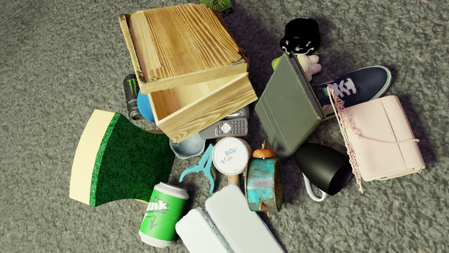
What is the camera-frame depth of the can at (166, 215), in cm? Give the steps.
Edge pixels: (173, 185), (153, 246)
Physical size parallel to the image plane ≈ 15.6 cm
Size in the image = √((173 − 153)² + (246 − 185)²) = 64 px
Focal length ≈ 320 px
Depth = focal length × physical size / size in the image = 320 × 15.6 / 64 = 78.0 cm
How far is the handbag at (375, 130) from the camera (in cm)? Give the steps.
Edge pixels: (328, 86), (362, 192)
Physical size parallel to the image plane ≈ 20.4 cm
Size in the image = √((362 − 328)² + (192 − 86)²) = 111 px
Depth = focal length × physical size / size in the image = 320 × 20.4 / 111 = 58.8 cm
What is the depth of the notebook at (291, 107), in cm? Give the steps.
Edge pixels: (291, 52), (281, 161)
Physical size parallel to the image plane ≈ 23.1 cm
Size in the image = √((291 − 281)² + (161 − 52)²) = 109 px
Depth = focal length × physical size / size in the image = 320 × 23.1 / 109 = 67.8 cm
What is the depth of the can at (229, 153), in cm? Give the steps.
Edge pixels: (212, 155), (251, 155)
Physical size parallel to the image plane ≈ 8.9 cm
Size in the image = 251 − 212 = 39 px
Depth = focal length × physical size / size in the image = 320 × 8.9 / 39 = 73.0 cm
